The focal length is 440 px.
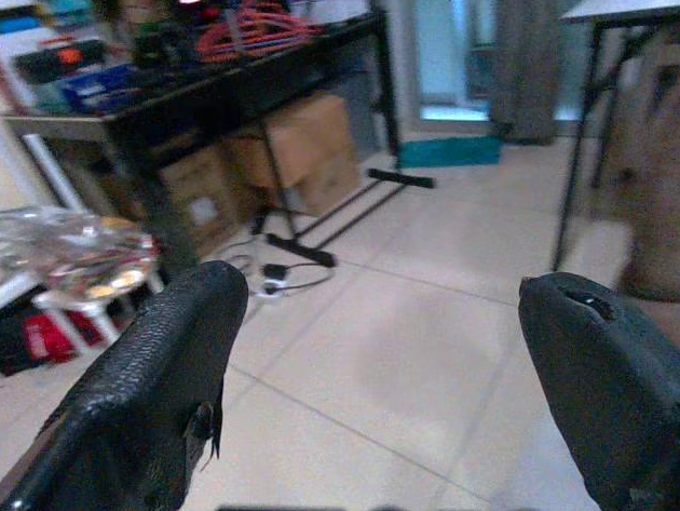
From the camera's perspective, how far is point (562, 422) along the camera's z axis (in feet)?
0.296

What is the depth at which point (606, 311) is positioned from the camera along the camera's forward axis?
0.074m

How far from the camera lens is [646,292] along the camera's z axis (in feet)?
2.236

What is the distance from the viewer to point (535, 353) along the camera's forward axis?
103 millimetres

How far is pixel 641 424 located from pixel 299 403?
3.614 ft

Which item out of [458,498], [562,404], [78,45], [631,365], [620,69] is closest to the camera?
[631,365]

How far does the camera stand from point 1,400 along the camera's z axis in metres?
1.304

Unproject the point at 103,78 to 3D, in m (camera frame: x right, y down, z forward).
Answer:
(-0.733, -0.548, 1.368)

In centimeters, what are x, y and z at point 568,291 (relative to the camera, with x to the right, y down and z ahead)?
(4.4, 0.7, 8.5)

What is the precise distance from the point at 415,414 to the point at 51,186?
1.451 metres

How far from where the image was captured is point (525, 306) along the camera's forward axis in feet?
0.348

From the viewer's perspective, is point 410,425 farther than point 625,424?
Yes

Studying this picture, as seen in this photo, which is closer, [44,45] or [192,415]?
[192,415]

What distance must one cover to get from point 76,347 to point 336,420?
34.30 inches

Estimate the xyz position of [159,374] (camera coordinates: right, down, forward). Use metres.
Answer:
(-0.026, 0.017, 0.063)

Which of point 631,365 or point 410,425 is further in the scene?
point 410,425

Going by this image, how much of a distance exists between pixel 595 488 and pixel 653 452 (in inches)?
0.83

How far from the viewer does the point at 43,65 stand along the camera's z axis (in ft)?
4.353

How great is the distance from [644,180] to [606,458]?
711mm

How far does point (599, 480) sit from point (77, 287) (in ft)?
4.336

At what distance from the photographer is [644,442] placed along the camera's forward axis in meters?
0.063

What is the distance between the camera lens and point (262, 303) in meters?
1.437

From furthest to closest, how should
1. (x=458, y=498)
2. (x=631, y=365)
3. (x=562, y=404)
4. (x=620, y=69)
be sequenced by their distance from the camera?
1. (x=620, y=69)
2. (x=458, y=498)
3. (x=562, y=404)
4. (x=631, y=365)
